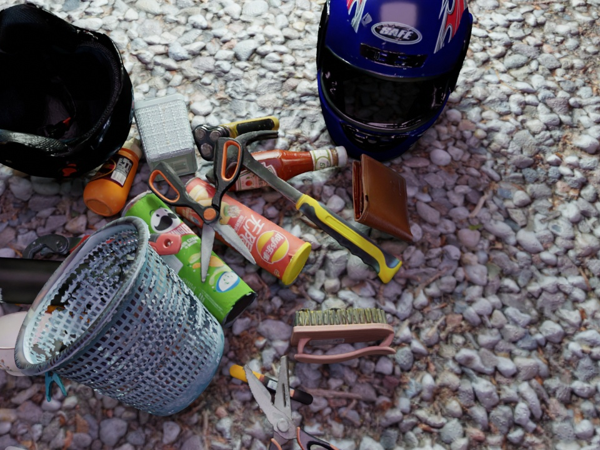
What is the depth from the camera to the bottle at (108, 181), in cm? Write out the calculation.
Edge pixels: (140, 144), (86, 206)
Physical size across the line of sight ~ 13.6 cm
Size in the image = sqrt((140 - 86)**2 + (206 - 144)**2) = 82 px
Focal length ~ 570 px
Distance from the camera = focal length * physical size / size in the image = 570 * 13.6 / 82 = 94.5 cm
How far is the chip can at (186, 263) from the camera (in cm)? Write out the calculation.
Edge pixels: (130, 200), (242, 312)
Physical size across the line of sight ~ 24.0 cm
Size in the image = sqrt((242 - 130)**2 + (312 - 200)**2) = 158 px
Distance from the camera = focal length * physical size / size in the image = 570 * 24.0 / 158 = 86.6 cm
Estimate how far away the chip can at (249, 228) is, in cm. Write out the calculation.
Edge pixels: (185, 186), (307, 259)
Physical size across the line of sight ~ 22.0 cm
Size in the image = sqrt((307 - 185)**2 + (259 - 186)**2) = 142 px
Distance from the camera = focal length * physical size / size in the image = 570 * 22.0 / 142 = 88.3 cm
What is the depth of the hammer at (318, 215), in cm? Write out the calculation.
Edge pixels: (245, 133), (387, 282)
Physical size across the line of sight ~ 31.8 cm
Size in the image = sqrt((387 - 245)**2 + (282 - 133)**2) = 206 px
Distance from the camera = focal length * physical size / size in the image = 570 * 31.8 / 206 = 88.0 cm
